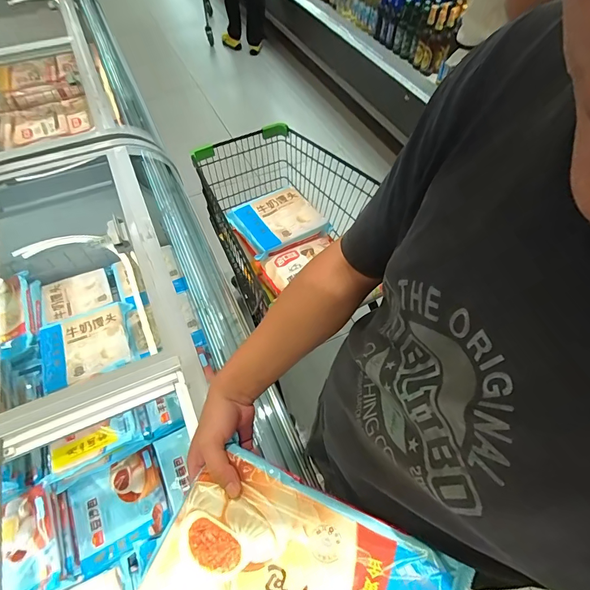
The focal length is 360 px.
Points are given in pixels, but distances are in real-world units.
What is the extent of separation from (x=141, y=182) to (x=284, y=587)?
43.64 inches

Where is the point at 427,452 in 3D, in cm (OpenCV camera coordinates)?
(10.5, 12.4, 28.8)

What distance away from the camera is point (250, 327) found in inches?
72.72

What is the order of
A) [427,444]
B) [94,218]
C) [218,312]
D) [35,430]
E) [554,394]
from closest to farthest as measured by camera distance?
[554,394] < [427,444] < [35,430] < [94,218] < [218,312]

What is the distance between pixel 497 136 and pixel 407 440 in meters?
0.242

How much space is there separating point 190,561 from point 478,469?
1.027 ft

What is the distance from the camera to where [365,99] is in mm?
2127

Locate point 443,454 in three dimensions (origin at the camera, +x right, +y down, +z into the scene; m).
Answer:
(0.110, 0.118, 0.270)

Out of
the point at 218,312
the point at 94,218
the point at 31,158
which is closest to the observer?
the point at 31,158

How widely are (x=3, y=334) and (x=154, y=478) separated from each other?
59.5 cm

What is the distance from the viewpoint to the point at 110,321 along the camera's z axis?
3.536 feet

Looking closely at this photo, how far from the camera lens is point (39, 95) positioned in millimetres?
1706

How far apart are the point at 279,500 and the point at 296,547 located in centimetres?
4.5

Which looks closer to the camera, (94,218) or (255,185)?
(94,218)

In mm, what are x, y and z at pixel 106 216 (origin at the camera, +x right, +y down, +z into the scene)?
(-620, -257, 1196)

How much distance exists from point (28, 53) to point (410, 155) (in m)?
1.699

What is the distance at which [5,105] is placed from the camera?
1556mm

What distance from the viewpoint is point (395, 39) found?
2.064 meters

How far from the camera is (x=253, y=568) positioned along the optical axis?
36.8 centimetres

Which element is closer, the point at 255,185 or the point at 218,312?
the point at 255,185

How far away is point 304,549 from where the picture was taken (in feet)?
1.216

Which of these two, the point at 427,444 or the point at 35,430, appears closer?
the point at 427,444

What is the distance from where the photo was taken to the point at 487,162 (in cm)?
24.6
